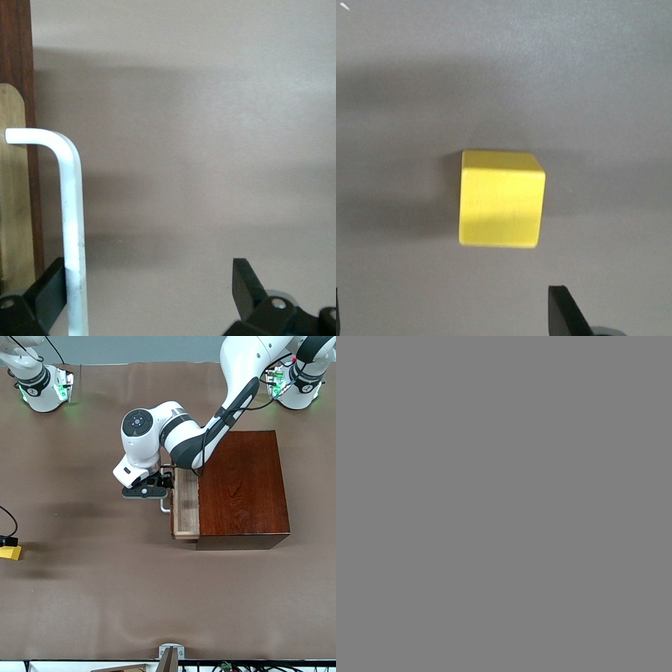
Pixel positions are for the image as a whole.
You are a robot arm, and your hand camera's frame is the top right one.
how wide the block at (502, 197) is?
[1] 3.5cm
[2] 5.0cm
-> 2
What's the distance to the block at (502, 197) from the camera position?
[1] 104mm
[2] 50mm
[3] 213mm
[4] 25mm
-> 3
